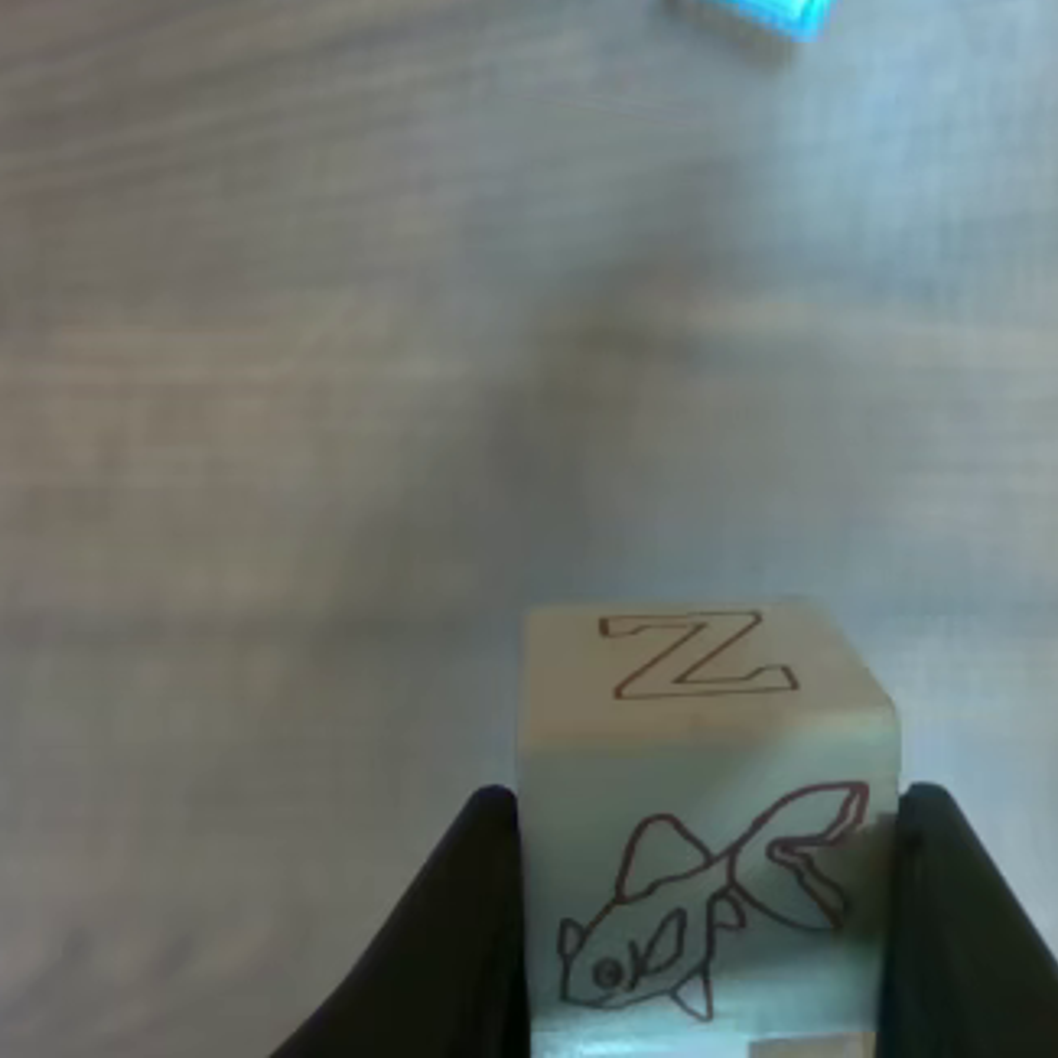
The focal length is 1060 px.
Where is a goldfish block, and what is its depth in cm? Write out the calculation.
Pixel: (711, 750)
Endpoints: (523, 831), (891, 820)
Size in the image = sqrt((891 - 523)^2 + (831 - 820)^2) = 368 px
True size ≈ 2.9 cm
Depth = focal length * true size / size in the image = 1060 * 2.9 / 368 = 8.4 cm
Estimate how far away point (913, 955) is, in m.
0.079
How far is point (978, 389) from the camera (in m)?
0.243
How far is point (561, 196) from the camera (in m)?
0.237
